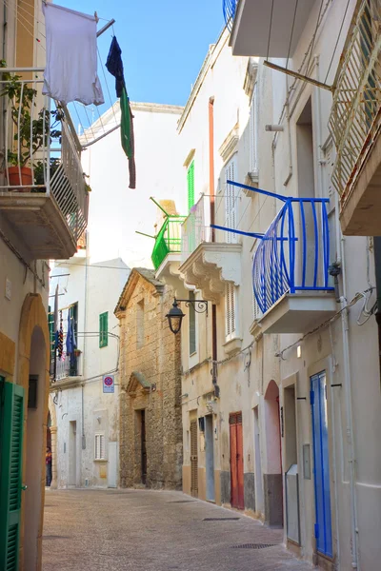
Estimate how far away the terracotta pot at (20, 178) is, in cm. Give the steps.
Edges: (22, 166), (22, 191)
True size ≈ 22.3 cm
Size in the image = 191 - 166 = 25 px
Focal length ≈ 820 px
Depth = focal length * true size / size in the image = 820 * 22.3 / 25 = 731.4 cm
